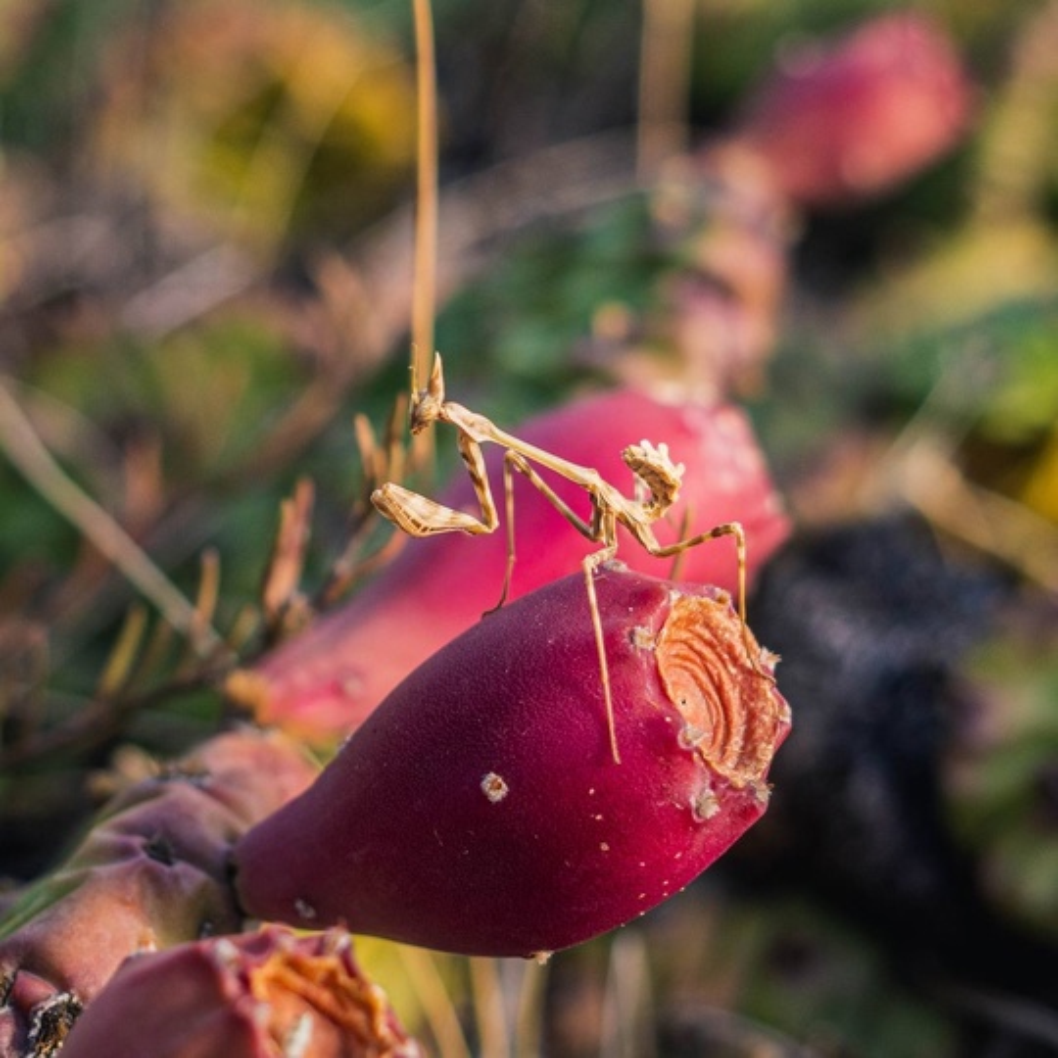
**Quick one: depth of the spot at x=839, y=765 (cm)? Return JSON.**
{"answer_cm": 33.3}

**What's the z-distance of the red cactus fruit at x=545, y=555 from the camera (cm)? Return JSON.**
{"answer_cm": 24.0}

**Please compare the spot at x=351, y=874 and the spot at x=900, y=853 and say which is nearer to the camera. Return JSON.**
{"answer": "spot at x=351, y=874"}

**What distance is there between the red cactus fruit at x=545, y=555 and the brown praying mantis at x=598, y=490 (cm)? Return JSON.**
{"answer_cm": 2.4}

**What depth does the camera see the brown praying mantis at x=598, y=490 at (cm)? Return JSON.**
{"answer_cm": 21.7}

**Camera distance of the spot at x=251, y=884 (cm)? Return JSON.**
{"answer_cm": 22.8}

